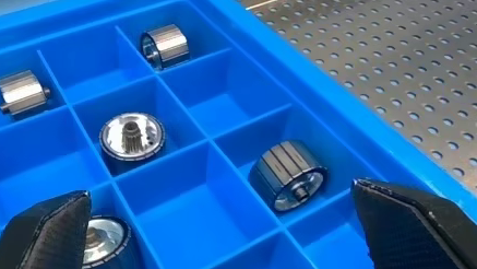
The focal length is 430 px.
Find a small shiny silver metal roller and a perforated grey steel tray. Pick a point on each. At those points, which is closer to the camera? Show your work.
Small shiny silver metal roller: at (287, 175), depth: about 19.8 cm
Perforated grey steel tray: at (412, 11), depth: about 36.7 cm
Depths: 19.8 < 36.7
Closer: small shiny silver metal roller
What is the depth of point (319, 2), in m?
0.371
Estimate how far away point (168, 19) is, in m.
0.285
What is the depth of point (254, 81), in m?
0.245
